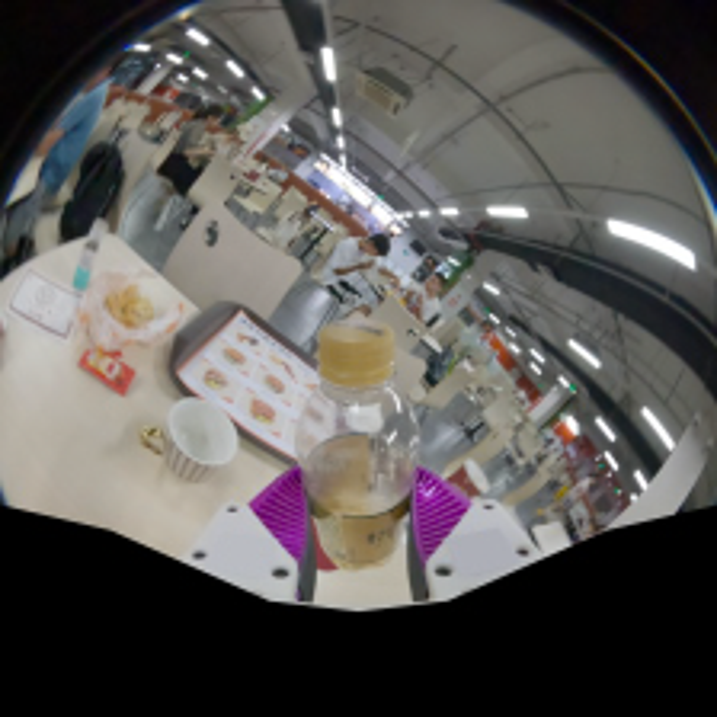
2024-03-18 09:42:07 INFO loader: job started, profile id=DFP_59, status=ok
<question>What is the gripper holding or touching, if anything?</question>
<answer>It is holding a clear plastic bottle with a yellowish-tan cap.</answer>
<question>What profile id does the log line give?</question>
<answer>The profile id is DFP_59.</answer>
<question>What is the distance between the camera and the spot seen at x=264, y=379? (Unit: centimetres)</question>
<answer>~46 cm.</answer>
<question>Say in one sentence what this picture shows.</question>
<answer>A fisheye view of a gripper holding a bottle beside a table in a busy-looking indoor eating area.</answer>
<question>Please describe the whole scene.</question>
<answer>A gripper with purple fingers holds a clear bottle near a pale table in a large dining hall. On the table are a striped cup, a tray lined with a printed sheet, a red packet and some crumpled wrapping. Behind it are rows of tables and seats, a few people, and long bright lights on the ceiling.</answer>
